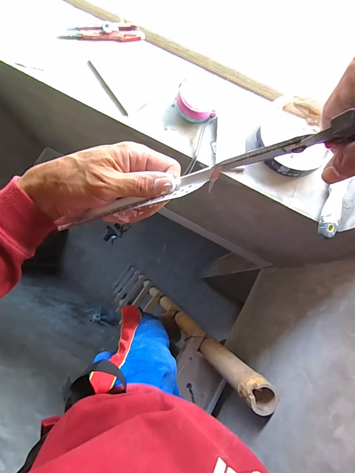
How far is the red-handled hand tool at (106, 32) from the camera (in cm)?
57.3
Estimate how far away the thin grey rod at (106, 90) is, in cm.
56.2
